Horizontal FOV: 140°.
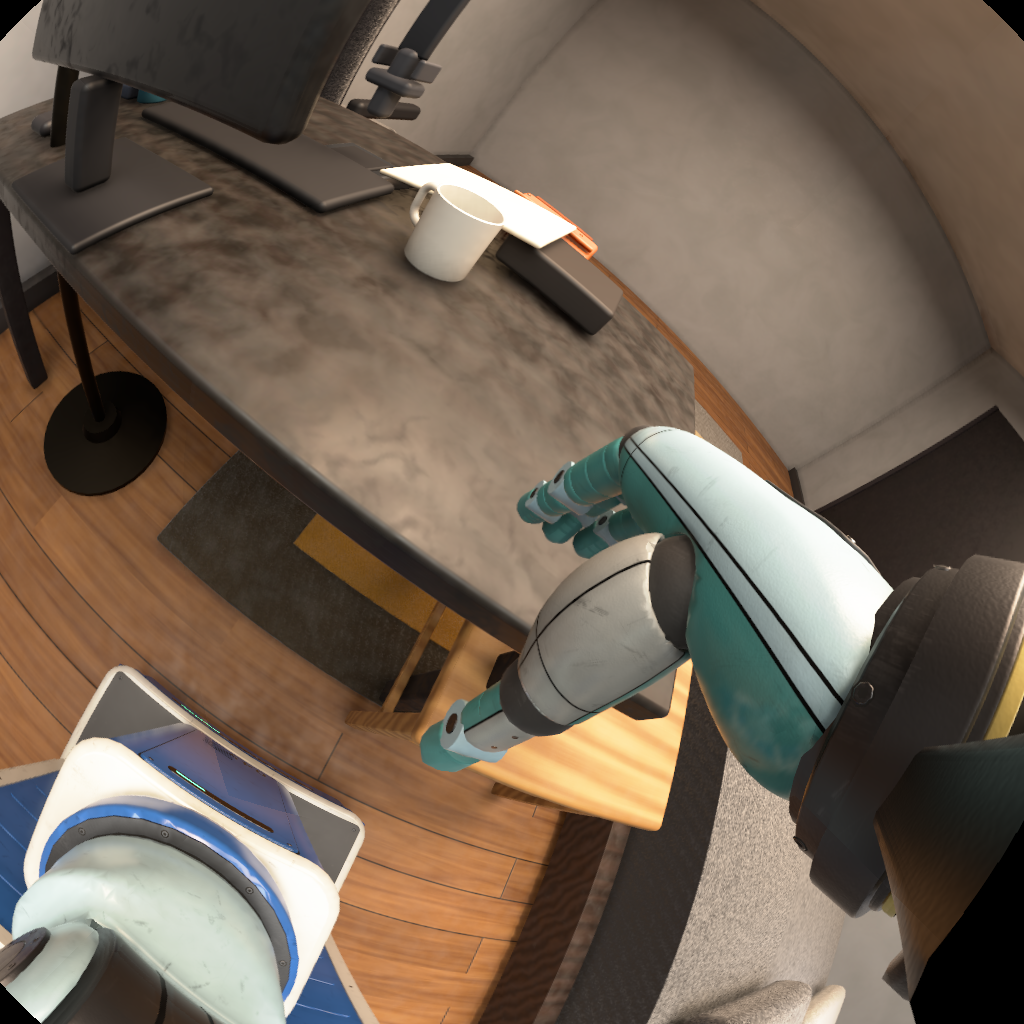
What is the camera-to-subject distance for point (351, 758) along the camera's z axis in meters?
0.780

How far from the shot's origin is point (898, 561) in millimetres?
2119

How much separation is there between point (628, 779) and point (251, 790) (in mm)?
540

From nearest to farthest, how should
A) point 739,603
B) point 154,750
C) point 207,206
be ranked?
1. point 739,603
2. point 154,750
3. point 207,206

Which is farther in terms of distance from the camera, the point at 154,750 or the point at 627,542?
the point at 154,750

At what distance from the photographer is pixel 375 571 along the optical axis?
99.1 centimetres

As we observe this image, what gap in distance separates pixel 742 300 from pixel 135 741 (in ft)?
13.419

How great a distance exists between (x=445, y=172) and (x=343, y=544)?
831 mm

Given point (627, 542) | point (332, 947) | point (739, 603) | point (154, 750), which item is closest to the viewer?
point (739, 603)

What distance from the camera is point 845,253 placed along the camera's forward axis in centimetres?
219.6

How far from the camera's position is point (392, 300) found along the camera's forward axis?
0.361 m

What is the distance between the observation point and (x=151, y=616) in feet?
2.132

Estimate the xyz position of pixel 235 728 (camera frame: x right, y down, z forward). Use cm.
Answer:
(-58.3, 45.6, 66.7)

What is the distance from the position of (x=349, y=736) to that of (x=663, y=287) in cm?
377.7

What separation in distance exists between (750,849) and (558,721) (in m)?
1.145

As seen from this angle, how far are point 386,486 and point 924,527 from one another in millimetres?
3576

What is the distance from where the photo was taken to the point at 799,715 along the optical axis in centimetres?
4.7

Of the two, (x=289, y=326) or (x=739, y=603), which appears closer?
(x=739, y=603)

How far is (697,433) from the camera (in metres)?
2.520

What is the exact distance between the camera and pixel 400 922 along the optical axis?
0.621 metres

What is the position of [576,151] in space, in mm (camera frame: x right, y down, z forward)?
(523, -2925, 2490)

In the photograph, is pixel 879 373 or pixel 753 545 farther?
pixel 879 373

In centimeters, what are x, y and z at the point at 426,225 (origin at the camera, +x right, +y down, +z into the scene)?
(-9.0, -30.0, 36.2)
